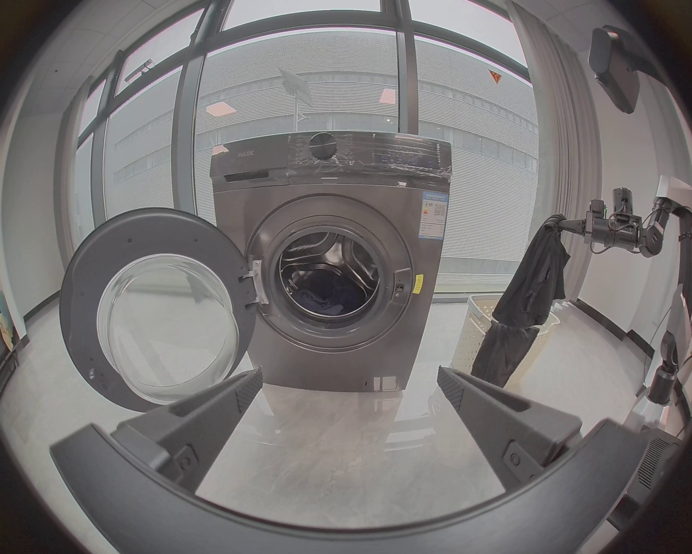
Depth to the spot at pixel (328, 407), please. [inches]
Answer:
Approx. 24 inches
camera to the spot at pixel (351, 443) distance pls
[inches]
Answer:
Approx. 19 inches
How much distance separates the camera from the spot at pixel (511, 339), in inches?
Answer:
Approx. 17 inches
